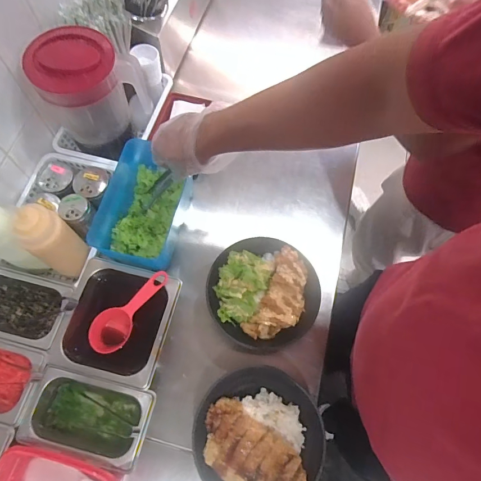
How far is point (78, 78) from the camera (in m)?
0.557
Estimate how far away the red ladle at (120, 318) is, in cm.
56.5
